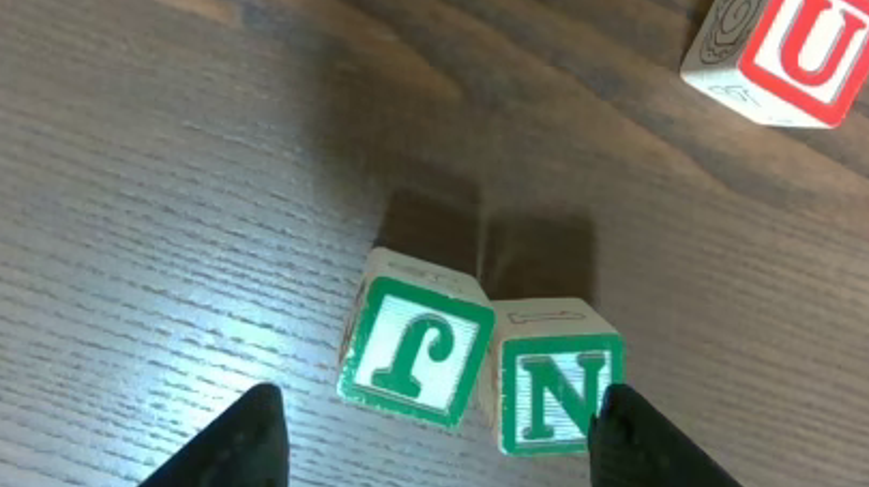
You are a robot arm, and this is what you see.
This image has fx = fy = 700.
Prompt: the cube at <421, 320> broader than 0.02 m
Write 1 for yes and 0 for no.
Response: 1

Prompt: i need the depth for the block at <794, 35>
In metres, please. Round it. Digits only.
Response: 0.16

